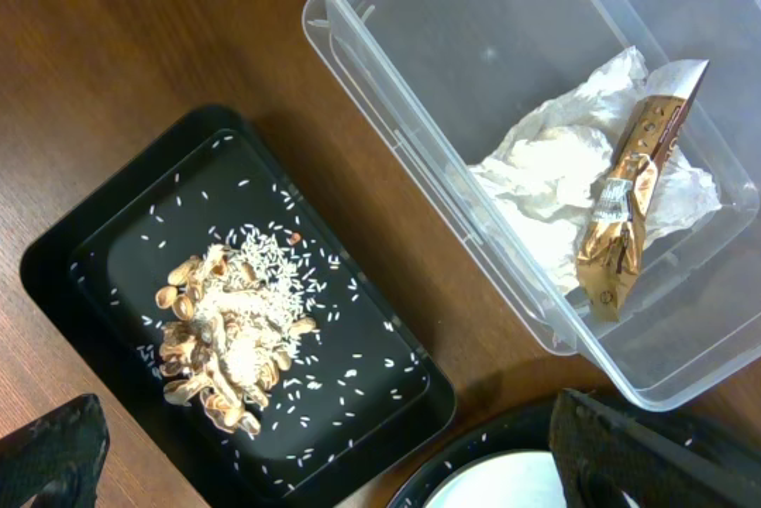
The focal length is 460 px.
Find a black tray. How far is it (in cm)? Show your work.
Pixel: (207, 181)
Edges: (132, 414), (343, 249)
Size in the image = √((343 - 132)² + (414 - 249)²) = 268 px
Real size ≈ 19.0 cm
Distance from the camera = focal length · real size / size in the image = 460 · 19.0 / 268 = 32.6 cm
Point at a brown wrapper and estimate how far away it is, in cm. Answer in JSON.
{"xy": [608, 260], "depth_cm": 30.2}
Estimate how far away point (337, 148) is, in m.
0.33
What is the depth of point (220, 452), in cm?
35.2
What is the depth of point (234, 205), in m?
0.33
